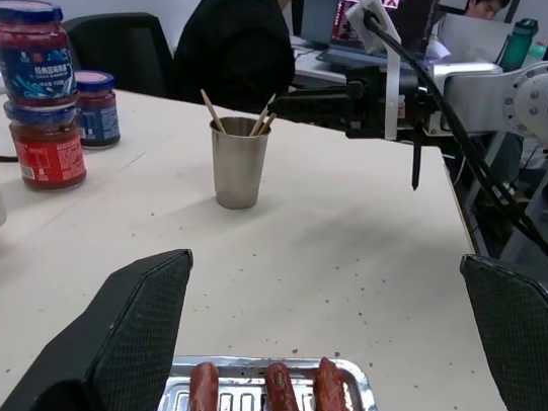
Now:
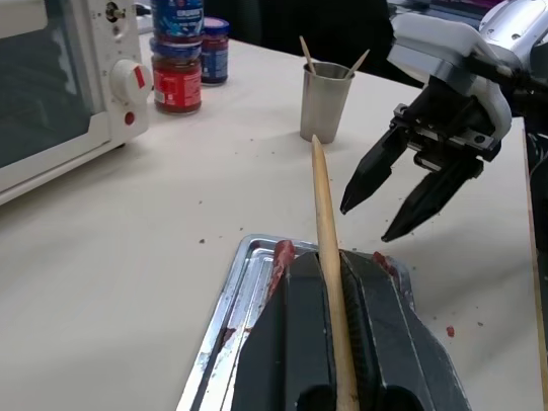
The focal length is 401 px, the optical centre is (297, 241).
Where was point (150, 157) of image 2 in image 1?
[13, 257]
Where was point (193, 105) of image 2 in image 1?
[75, 178]
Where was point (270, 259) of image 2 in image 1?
[186, 395]
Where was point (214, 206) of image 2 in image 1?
hidden
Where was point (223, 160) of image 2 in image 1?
[117, 247]
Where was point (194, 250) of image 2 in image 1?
hidden
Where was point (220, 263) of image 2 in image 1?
out of view
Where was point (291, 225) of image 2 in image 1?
[212, 332]
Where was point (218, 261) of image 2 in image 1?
hidden
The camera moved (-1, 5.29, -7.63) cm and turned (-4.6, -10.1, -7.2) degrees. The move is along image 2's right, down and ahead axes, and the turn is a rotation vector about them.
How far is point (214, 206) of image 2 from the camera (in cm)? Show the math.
Match in image 1: hidden, so can't triangulate
Depth by eye ≈ 38.9 cm
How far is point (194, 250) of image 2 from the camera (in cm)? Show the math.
Match in image 1: hidden, so can't triangulate
Depth by eye ≈ 33.6 cm
